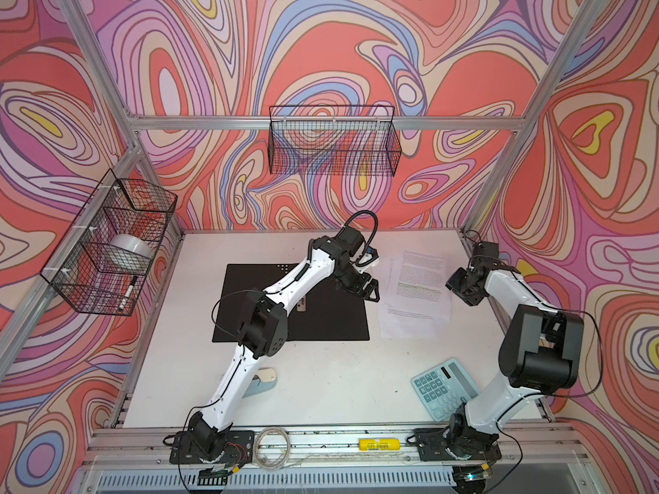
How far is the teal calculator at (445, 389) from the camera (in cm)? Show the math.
Opposite edges: (423, 402), (467, 376)
Actual size: about 13.9 cm
Apparent size = sqrt((467 - 423)^2 + (402 - 376)^2) = 51 px
Focal length: about 300 px
Depth = focal length * actual size / apparent size = 300 * 13.9 / 51 = 81.8 cm
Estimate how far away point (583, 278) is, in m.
0.74
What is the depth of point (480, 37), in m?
0.79
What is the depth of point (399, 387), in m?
0.84
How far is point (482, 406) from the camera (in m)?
0.61
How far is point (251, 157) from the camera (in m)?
1.04
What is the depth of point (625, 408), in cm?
64.2
